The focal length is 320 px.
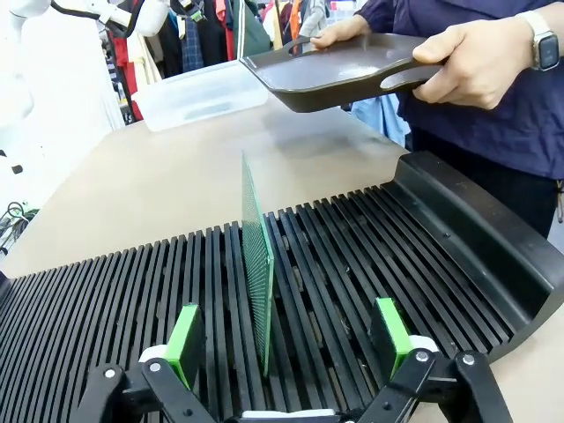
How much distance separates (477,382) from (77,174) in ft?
2.342

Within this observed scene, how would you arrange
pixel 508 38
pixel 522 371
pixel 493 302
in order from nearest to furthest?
1. pixel 522 371
2. pixel 493 302
3. pixel 508 38

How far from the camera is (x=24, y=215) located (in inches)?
27.18

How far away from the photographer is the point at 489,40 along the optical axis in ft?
0.683

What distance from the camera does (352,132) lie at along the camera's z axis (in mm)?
469

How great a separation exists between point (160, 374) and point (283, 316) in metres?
0.102

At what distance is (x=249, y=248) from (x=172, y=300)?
0.064m

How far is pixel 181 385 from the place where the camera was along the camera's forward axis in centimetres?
8.6

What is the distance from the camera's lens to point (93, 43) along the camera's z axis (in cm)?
160.1

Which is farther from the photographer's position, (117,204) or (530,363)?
(117,204)

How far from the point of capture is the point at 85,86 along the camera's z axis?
1536mm

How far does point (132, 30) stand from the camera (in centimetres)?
62.4

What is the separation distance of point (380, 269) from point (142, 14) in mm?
903

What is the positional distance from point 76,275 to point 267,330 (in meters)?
0.202

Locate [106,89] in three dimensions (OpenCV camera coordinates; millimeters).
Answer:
(-1168, -853, 1766)

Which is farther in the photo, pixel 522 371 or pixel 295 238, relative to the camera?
pixel 295 238

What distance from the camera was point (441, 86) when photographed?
0.819 ft

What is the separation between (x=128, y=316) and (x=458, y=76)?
325mm

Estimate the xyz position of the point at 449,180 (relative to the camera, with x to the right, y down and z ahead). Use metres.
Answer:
(0.130, -0.030, 0.224)

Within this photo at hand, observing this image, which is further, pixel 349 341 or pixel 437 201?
pixel 437 201

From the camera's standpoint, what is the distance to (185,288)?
208 mm

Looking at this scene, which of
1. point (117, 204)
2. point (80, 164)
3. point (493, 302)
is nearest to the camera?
point (493, 302)

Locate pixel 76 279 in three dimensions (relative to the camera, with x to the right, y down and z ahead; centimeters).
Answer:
(-18.1, 5.4, 23.5)
